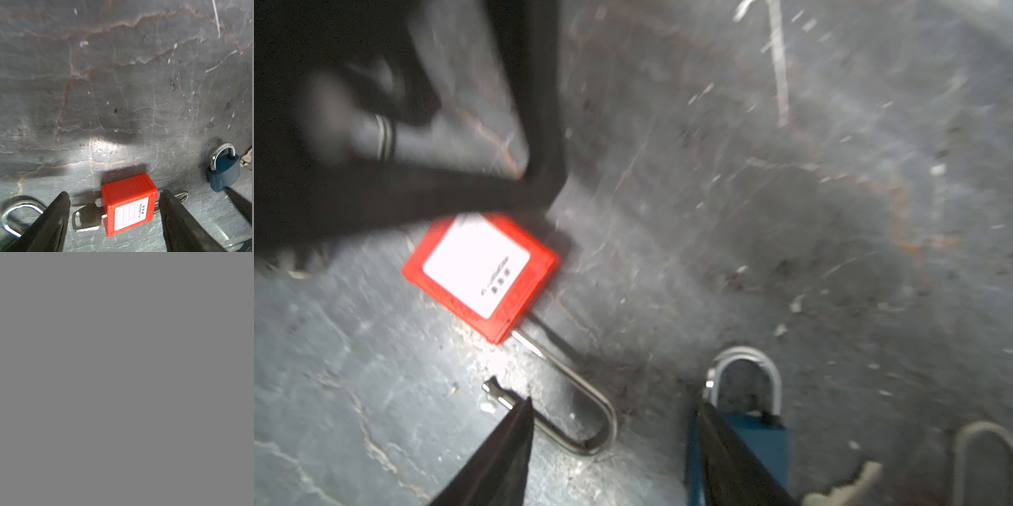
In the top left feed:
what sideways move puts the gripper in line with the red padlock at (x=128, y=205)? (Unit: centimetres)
1.2 centimetres to the right
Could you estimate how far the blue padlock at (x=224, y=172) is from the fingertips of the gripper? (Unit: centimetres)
~13.6 centimetres
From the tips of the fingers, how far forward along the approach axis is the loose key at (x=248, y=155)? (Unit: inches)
~3.2 inches
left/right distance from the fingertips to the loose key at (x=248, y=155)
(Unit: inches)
7.0 inches to the right
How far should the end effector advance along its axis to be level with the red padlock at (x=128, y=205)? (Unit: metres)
~0.011 metres
